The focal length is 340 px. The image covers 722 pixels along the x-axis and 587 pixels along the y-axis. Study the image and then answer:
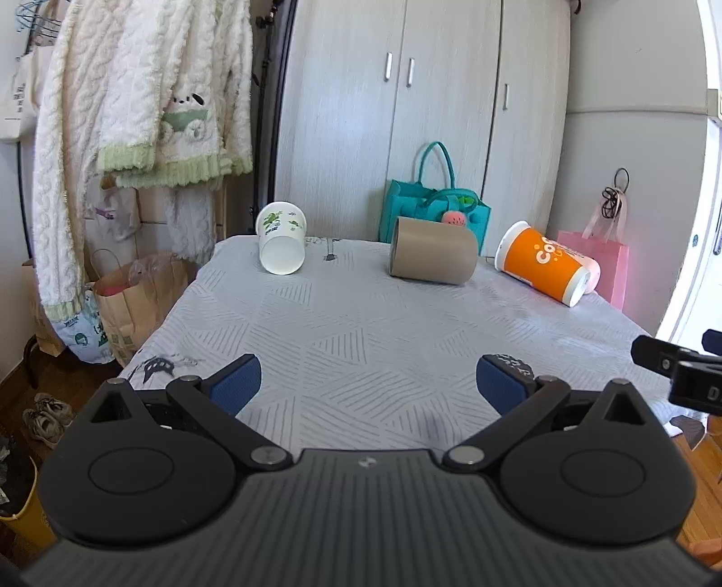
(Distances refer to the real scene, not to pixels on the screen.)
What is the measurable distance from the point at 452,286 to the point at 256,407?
30.1 centimetres

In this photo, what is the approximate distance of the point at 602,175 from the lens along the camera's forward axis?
3.029 ft

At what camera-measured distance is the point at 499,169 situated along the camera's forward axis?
1.085 meters

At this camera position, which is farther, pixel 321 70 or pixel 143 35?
pixel 321 70

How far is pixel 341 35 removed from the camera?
81.4cm

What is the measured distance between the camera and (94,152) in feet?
1.840

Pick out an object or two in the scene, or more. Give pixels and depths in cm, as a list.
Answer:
- teal bag (432, 211): 87.9 cm
- tan cup (432, 256): 39.6 cm
- orange cup (544, 263): 42.6 cm
- cloth-covered table (361, 325): 30.5 cm

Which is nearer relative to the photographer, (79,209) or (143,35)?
(143,35)

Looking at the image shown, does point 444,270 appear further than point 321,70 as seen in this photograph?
No

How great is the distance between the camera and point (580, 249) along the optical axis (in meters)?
0.951

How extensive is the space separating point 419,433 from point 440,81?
105.7cm

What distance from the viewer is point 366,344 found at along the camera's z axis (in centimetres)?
27.9

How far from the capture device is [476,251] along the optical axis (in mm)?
402

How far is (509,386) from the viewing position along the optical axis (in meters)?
0.105

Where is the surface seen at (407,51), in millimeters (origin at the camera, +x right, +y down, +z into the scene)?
(135, -709, 869)

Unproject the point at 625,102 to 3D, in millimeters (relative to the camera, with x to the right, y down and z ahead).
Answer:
(878, -594, 752)

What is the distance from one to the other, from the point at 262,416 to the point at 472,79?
3.744ft

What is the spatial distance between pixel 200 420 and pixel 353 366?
18.4 cm
